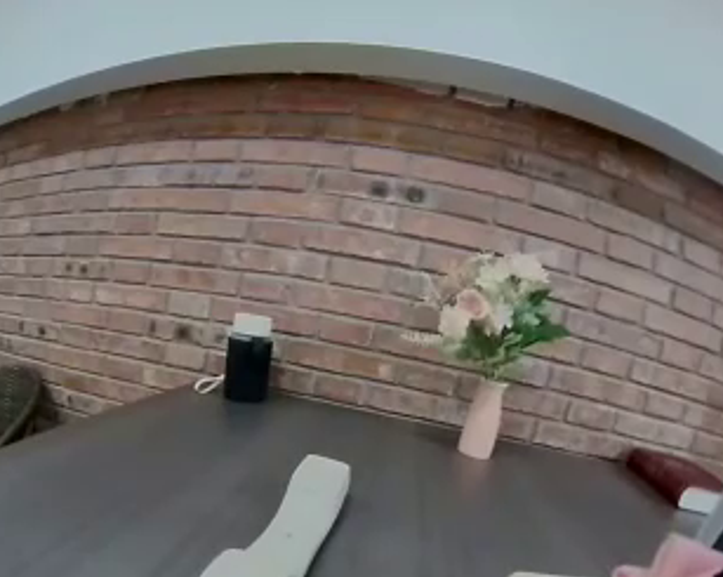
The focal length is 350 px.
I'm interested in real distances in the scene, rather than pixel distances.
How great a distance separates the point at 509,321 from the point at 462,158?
1.295ft

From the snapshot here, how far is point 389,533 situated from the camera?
0.270m

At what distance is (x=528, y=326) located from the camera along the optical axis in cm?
50.8

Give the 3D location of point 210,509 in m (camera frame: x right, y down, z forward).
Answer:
(-0.140, 0.190, 0.260)

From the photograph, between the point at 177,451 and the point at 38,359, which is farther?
the point at 38,359

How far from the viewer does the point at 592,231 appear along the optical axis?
0.678 meters

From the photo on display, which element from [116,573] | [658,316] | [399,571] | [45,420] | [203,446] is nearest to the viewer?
[116,573]

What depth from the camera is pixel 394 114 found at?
75.1 cm

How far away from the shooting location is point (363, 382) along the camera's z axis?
702mm

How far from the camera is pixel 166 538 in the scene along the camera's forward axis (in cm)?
20.8

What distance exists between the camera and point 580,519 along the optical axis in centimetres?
33.8

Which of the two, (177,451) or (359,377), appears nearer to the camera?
(177,451)

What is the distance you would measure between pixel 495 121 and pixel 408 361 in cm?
52.8

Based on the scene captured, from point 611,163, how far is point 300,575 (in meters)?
0.893

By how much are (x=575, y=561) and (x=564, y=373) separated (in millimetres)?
463

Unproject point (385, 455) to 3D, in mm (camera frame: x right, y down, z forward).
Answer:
(34, 236, 464)

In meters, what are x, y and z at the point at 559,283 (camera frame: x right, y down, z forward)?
(0.393, -0.027, 0.675)

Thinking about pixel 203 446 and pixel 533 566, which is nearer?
pixel 533 566

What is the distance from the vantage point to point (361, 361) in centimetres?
70.8

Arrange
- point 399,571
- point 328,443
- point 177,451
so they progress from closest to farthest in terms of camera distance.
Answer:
point 399,571, point 177,451, point 328,443

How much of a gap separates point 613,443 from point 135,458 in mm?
874

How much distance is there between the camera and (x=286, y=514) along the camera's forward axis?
0.805 feet

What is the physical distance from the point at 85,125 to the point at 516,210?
111.2 centimetres
